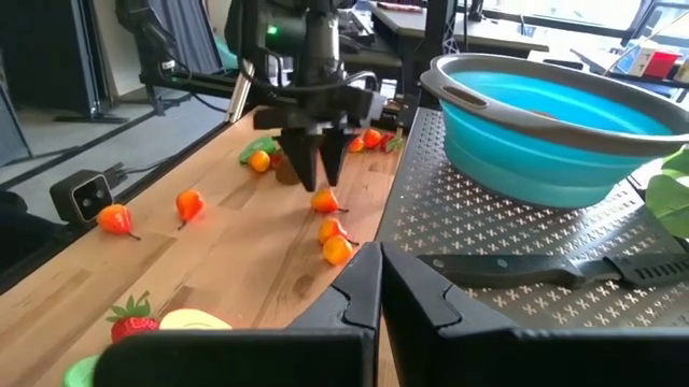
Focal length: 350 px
[INFO] pixel 200,33 distance from viewpoint: 296.2 centimeters
[INFO] pixel 118,132 camera distance: 221.2 centimeters
[INFO] point-to-point distance pixel 200,33–pixel 320,85: 310.7 centimeters
[INFO] range to pixel 158,189: 46.3 centimeters
[INFO] lens-to-pixel 32,248 distance: 36.2 centimeters
[INFO] pixel 173,130 z distance from camera: 232.6 centimeters
